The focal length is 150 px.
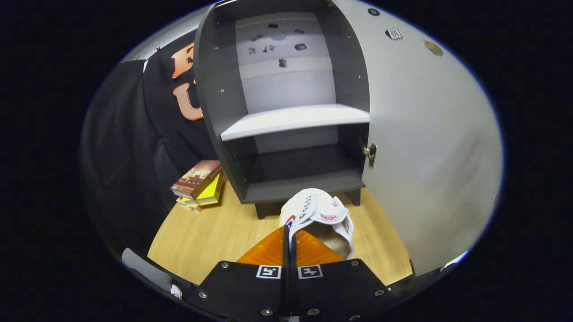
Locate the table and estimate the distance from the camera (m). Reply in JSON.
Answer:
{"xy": [210, 236], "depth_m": 0.367}

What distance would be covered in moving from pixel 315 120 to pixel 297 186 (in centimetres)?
19.8

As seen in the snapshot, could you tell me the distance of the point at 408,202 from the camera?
186 millimetres

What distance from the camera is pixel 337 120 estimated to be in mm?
277

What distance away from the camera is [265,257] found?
0.085m

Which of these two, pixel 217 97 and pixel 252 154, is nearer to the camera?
pixel 217 97

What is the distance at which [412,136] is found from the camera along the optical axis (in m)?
0.158

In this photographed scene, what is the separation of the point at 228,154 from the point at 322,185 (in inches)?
9.67

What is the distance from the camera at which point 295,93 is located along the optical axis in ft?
1.550

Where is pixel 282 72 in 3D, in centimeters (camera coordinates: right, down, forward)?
(-2.8, -38.7, 42.2)

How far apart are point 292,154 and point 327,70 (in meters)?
0.397

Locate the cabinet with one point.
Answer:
(286, 112)

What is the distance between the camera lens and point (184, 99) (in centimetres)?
57.1

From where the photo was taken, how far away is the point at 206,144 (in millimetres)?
752

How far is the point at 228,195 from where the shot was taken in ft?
1.789

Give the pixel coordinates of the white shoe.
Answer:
(319, 213)

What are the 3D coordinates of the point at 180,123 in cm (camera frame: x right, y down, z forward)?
(-65.4, -29.7, 65.2)

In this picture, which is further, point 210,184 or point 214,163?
point 214,163

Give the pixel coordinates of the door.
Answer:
(425, 147)

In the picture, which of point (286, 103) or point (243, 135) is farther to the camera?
point (286, 103)

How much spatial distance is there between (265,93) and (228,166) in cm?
34.9
